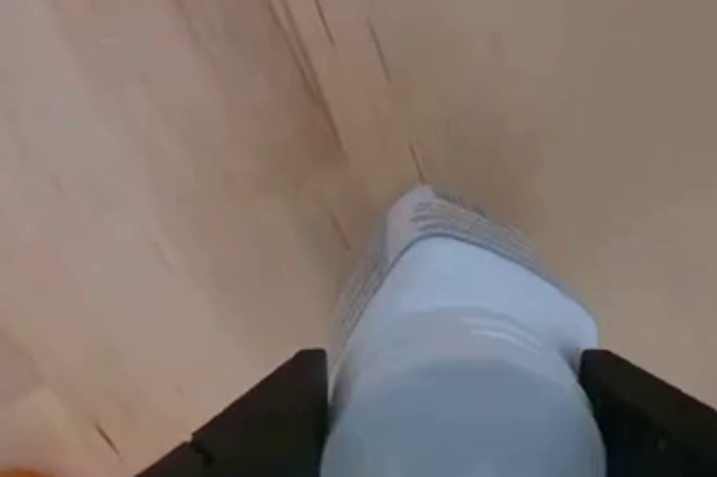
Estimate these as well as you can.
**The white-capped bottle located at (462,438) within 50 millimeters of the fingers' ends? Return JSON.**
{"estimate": true}

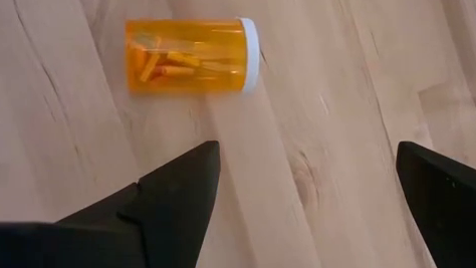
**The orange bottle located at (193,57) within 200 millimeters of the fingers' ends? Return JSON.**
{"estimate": true}

